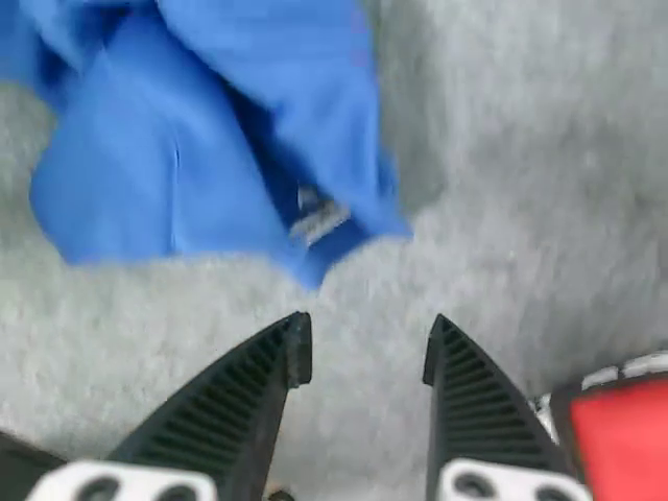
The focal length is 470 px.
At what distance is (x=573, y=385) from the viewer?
25.4cm

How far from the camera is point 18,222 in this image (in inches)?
8.89

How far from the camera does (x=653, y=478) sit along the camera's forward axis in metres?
0.218

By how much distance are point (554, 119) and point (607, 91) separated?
0.025 meters

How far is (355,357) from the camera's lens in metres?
0.253

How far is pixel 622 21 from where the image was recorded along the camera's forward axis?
0.198m

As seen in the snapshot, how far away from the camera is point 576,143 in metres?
0.216

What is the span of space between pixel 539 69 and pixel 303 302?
0.499 feet

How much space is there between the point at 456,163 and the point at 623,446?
15.2 cm

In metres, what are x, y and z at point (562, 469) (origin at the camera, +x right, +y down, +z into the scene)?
(0.038, 0.037, 0.078)

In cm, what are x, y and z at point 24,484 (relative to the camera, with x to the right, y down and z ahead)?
(-16.8, 13.1, 25.8)

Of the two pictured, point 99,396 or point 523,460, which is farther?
point 99,396

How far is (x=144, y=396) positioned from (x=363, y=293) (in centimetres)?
13.4

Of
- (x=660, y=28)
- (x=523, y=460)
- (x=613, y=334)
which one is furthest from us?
(x=613, y=334)

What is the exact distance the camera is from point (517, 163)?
21.9cm

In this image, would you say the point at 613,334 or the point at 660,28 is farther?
the point at 613,334

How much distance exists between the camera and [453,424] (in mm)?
89

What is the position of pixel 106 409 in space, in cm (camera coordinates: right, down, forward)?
(-12.4, 9.0, 26.3)

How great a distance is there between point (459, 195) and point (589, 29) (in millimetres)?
86

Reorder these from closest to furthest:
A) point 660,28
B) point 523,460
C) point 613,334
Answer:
point 523,460, point 660,28, point 613,334

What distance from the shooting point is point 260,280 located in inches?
9.36

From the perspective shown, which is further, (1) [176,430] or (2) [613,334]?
(2) [613,334]

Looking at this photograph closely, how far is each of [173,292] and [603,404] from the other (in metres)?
0.217
